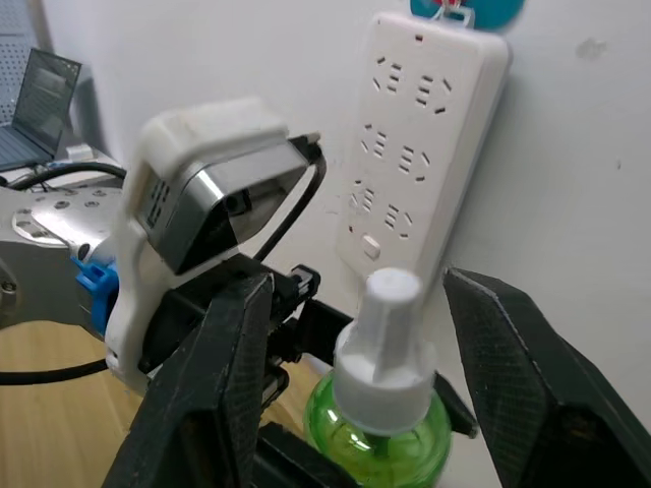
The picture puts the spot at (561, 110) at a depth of 7.6 inches.
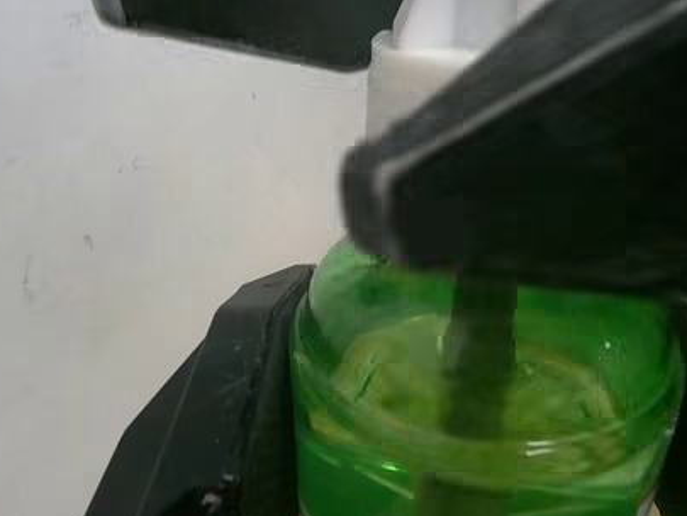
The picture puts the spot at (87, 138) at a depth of 9.0 inches.
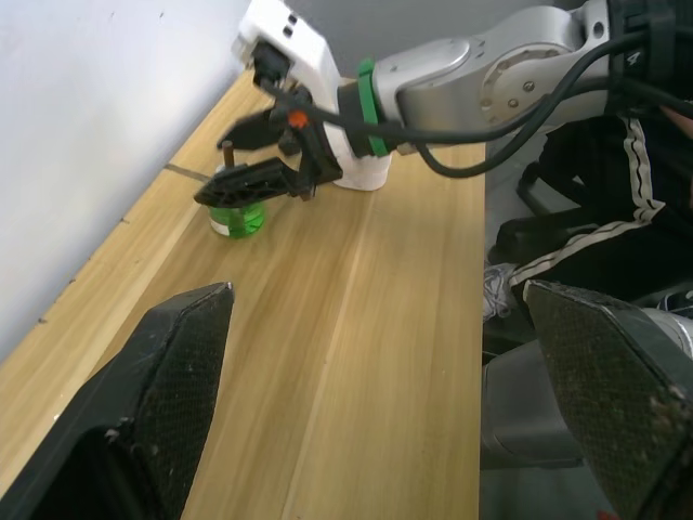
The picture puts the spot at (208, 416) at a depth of 3.2 inches.
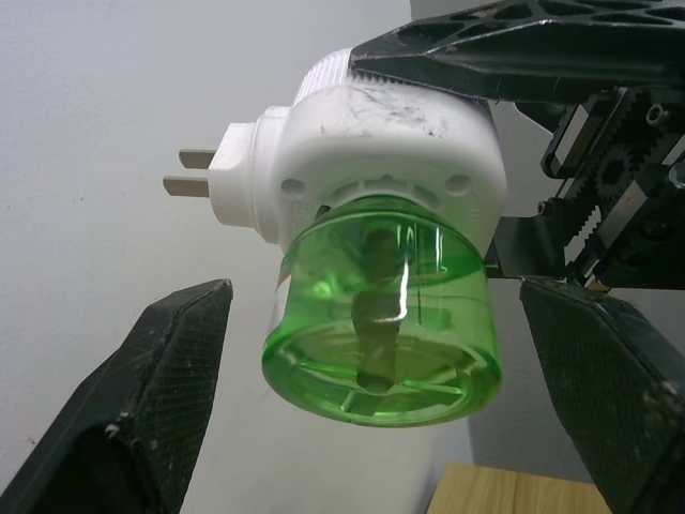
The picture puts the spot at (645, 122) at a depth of 3.9 inches.
